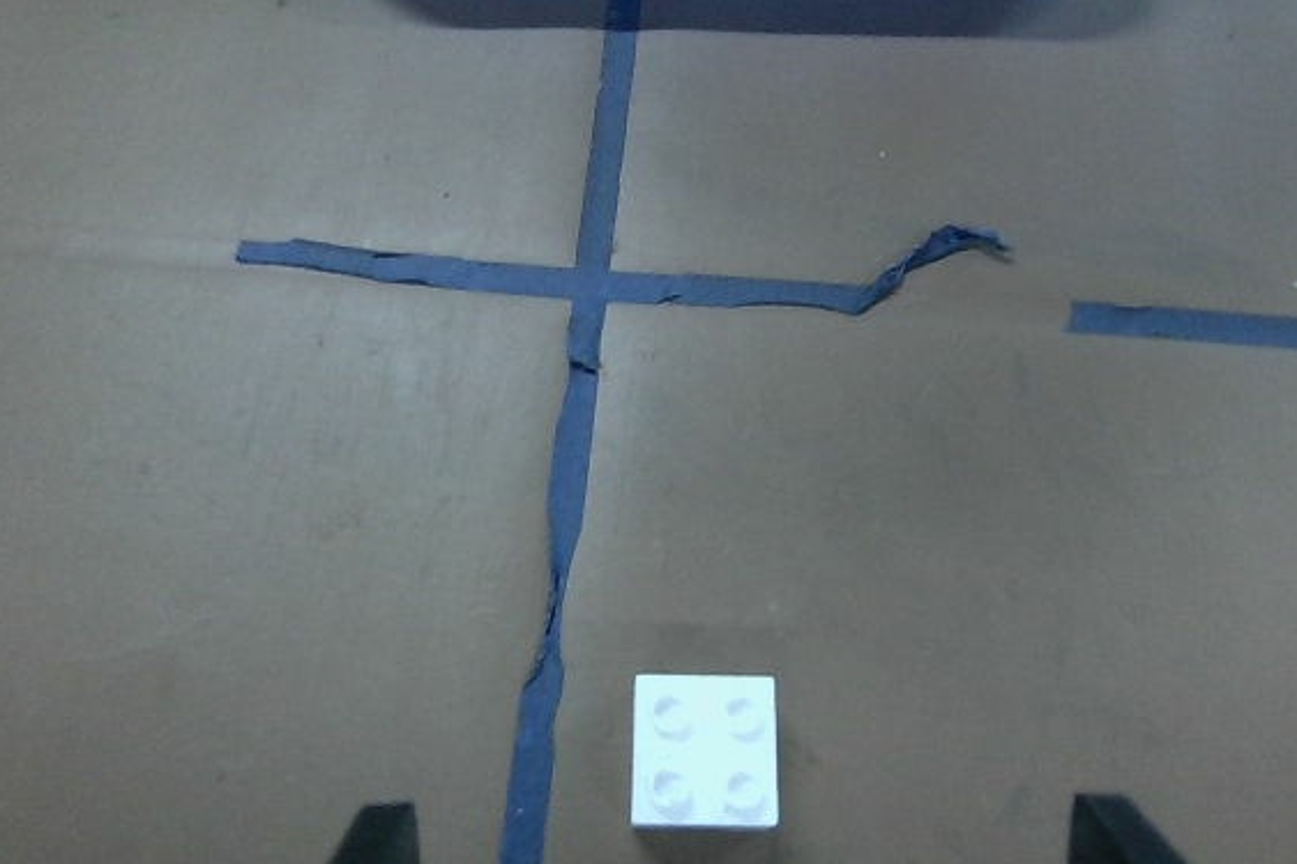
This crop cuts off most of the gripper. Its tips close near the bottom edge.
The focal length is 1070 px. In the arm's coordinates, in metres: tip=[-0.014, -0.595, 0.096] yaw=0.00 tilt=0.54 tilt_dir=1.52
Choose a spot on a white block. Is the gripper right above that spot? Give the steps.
White block: at (703, 726)
Going straight down, the gripper lands at: (703, 861)
Gap right in the picture: about 0.000 m
Gap up in the picture: about 0.026 m
Picture right, in the arm's axes = (cos(yaw), sin(yaw)) = (cos(0.00), sin(0.00)) = (1.000, 0.000)
Picture up, in the arm's axes = (-sin(yaw), cos(yaw)) = (0.000, 1.000)
Move = gap right * picture right + gap up * picture up = 0.000 * (1.000, 0.000) + 0.026 * (0.000, 1.000) = (0.000, 0.026) m
New position = tip + move = (-0.014, -0.595) + (0.000, 0.026) = (-0.014, -0.569) m
Distance to move = sqrt(0.000^2 + 0.026^2) = 0.026 m
Lined up (within 0.02 m)? 0.026 >= 0.02, so no
